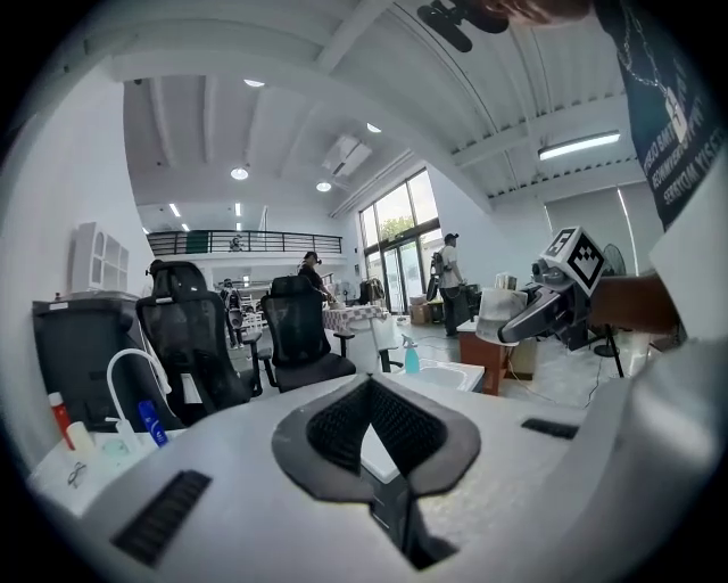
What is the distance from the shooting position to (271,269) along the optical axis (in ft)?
20.169

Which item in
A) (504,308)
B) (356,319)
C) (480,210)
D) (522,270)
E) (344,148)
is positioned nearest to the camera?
(504,308)

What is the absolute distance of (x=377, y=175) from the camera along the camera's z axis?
197.46 inches

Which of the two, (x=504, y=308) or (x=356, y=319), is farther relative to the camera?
(x=356, y=319)

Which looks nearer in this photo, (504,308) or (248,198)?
(504,308)

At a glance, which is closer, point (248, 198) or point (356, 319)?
point (356, 319)

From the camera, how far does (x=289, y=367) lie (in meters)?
1.166

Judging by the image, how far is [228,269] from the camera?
527.2 centimetres

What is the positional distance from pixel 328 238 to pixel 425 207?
4.172m

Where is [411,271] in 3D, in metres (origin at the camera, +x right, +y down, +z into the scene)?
(1.480, -0.606, 5.434)

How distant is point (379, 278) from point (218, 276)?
235.36 inches

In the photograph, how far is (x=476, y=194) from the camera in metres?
2.445

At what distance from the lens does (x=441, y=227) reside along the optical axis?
410.7cm

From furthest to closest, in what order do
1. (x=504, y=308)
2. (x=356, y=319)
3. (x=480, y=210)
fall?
1. (x=480, y=210)
2. (x=356, y=319)
3. (x=504, y=308)

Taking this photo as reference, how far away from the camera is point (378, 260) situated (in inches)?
250.12

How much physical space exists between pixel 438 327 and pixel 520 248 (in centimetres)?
249.0

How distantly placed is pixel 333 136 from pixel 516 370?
6.769m

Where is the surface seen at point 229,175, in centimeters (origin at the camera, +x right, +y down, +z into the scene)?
(-491.9, -413.4, 453.4)

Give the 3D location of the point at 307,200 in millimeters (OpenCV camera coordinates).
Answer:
(-2458, -3802, 6619)

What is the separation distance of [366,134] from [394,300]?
5.409 meters

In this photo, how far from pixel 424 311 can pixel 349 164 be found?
538.0 cm

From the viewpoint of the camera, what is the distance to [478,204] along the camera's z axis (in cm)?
283.1

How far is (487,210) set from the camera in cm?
307.9
